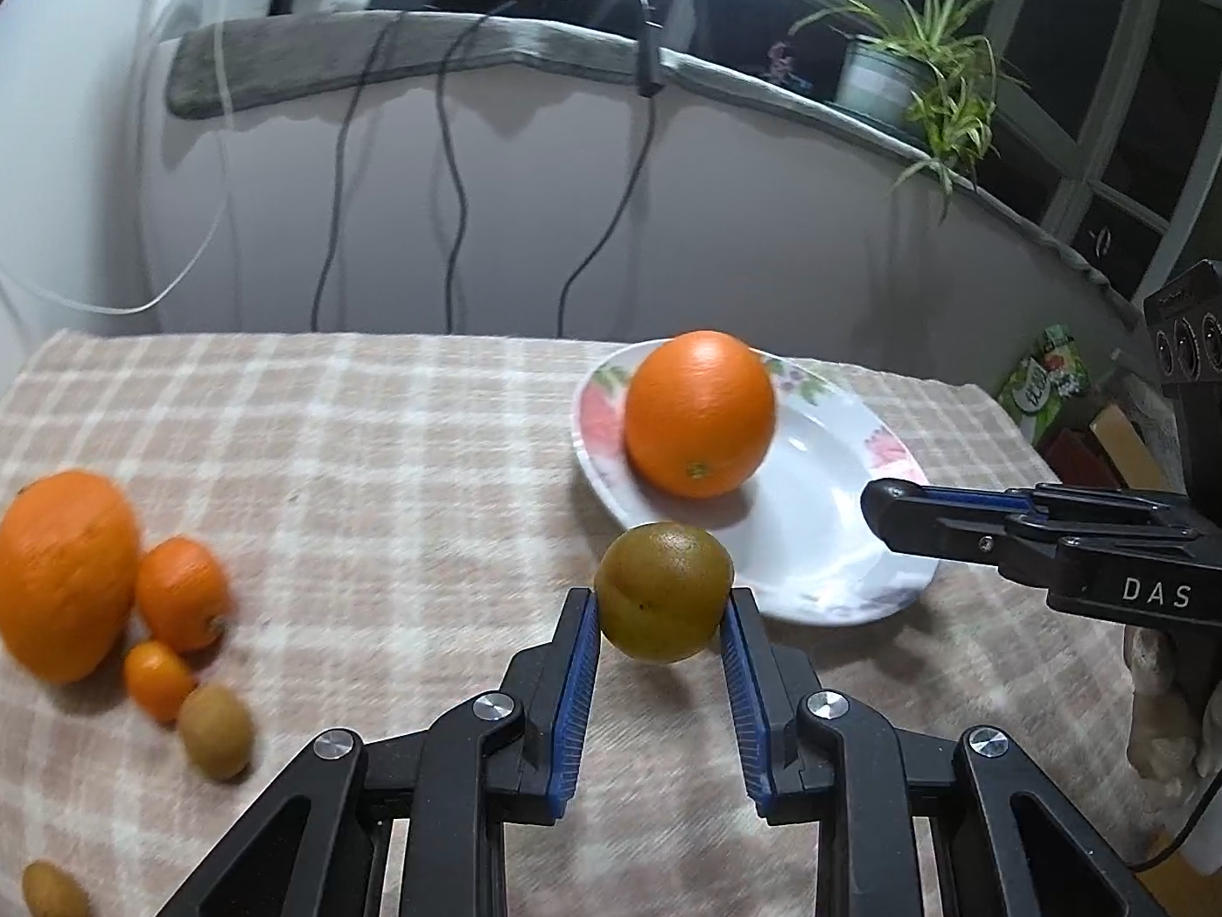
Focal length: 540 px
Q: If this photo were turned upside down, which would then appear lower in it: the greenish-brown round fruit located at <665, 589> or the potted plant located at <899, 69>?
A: The potted plant
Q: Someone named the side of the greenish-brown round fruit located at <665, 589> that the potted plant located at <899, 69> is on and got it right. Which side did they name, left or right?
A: Right
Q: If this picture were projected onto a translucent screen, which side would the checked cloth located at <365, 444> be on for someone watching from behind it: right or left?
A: Right
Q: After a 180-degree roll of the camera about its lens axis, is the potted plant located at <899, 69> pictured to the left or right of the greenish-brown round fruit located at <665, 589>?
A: Left
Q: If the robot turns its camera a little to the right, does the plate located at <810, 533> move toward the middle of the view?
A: Yes
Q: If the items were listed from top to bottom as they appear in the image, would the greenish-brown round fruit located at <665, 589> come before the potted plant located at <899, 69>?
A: No
